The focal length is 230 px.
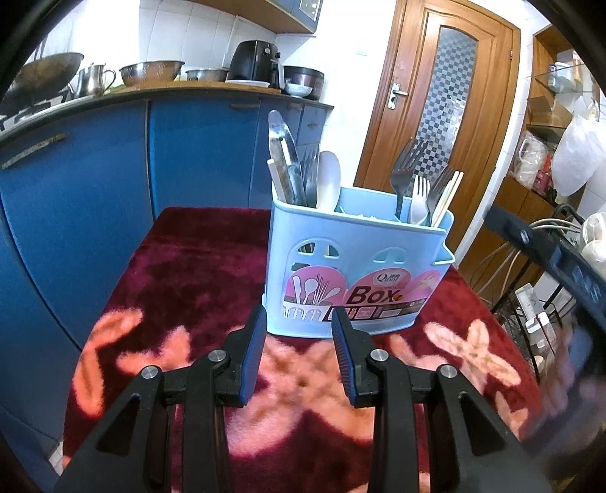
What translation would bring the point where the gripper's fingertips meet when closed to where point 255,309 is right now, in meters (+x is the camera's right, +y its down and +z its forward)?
(-0.024, -0.006, -0.016)

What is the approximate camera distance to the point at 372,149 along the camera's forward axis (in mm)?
1362

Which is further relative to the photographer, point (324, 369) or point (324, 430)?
point (324, 369)

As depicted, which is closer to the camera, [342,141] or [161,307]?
[161,307]

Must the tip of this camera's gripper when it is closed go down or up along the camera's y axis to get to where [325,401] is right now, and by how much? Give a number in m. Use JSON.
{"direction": "down", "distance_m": 0.093}

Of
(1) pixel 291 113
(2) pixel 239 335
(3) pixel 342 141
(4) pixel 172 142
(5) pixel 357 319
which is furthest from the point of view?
(3) pixel 342 141

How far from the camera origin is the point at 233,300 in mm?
252

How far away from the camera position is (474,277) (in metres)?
1.076

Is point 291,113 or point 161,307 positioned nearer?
point 161,307

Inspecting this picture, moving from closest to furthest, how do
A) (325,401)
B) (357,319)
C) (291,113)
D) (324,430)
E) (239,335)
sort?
(239,335), (324,430), (325,401), (357,319), (291,113)

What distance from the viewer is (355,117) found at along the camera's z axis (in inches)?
51.26

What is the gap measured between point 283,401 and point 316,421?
0.108ft

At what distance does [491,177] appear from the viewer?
1.076 m

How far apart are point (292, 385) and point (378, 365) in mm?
137

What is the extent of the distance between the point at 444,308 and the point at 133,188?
674 millimetres

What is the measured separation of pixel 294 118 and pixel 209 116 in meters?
0.580

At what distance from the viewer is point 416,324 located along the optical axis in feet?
0.881

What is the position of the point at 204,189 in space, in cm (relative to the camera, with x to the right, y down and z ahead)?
(-31.6, -20.5, 68.4)

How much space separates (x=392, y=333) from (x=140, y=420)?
10.43 inches

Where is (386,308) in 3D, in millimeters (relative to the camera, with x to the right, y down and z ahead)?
(85, 56, 223)

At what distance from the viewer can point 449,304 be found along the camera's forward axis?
0.307 metres

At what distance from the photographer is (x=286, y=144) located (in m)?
0.176

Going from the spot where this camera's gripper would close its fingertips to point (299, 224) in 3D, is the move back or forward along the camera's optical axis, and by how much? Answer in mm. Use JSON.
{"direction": "forward", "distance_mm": 27}

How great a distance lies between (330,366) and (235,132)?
75.3cm

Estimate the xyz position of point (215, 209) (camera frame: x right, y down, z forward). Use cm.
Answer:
(-16.4, -8.3, 41.3)

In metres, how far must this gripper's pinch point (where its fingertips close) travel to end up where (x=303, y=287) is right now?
0.059

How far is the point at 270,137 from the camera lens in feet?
0.576
